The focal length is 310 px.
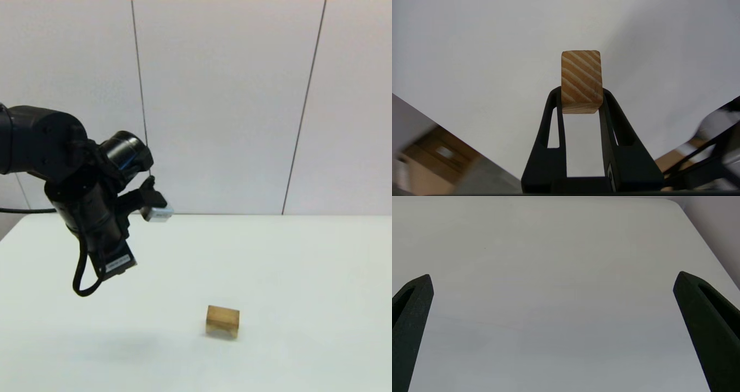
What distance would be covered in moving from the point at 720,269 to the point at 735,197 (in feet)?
0.411

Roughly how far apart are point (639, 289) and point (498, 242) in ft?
0.806

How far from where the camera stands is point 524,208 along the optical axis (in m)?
0.649

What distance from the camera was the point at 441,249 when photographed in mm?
497

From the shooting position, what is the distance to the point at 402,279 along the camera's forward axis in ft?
1.405

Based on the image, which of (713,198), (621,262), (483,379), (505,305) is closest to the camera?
(483,379)

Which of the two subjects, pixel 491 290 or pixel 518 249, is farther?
pixel 518 249

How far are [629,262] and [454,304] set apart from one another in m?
0.277

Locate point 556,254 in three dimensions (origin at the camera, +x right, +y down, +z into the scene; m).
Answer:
(-0.018, -0.065, 0.515)

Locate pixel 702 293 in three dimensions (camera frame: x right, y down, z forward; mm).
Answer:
(45, 0, 111)

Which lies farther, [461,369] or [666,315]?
[666,315]

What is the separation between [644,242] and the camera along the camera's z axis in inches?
22.35

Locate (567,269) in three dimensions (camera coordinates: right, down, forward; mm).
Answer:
(0, -37, 481)

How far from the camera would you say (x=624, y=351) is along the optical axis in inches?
14.16

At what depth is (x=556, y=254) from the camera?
0.512 metres

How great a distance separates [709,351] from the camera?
103 millimetres

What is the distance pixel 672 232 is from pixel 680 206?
0.490ft

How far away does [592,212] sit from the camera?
65.2cm

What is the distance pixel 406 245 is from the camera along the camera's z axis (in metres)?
0.503

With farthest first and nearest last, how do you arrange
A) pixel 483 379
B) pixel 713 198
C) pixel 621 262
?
1. pixel 713 198
2. pixel 621 262
3. pixel 483 379

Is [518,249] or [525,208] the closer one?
[518,249]

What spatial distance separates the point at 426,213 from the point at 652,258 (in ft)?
1.433

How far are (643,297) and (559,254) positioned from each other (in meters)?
0.151
